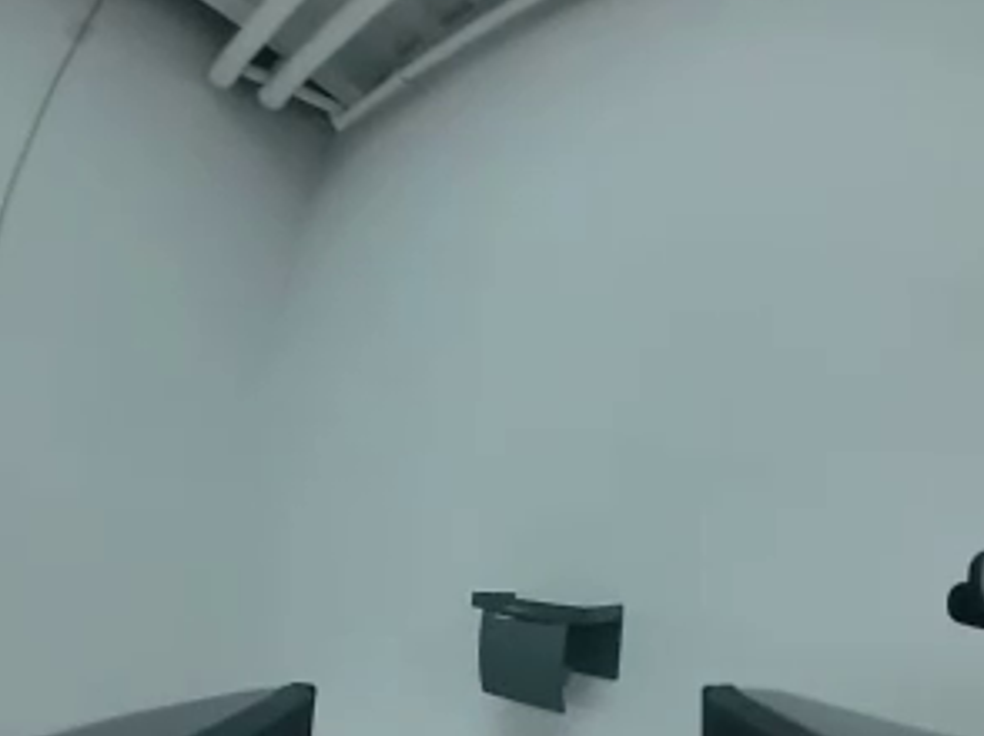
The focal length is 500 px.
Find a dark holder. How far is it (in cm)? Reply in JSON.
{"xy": [543, 650], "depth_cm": 57.4}
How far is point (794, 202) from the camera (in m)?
0.625
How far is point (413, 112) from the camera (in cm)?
140.8
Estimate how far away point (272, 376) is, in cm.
145.2
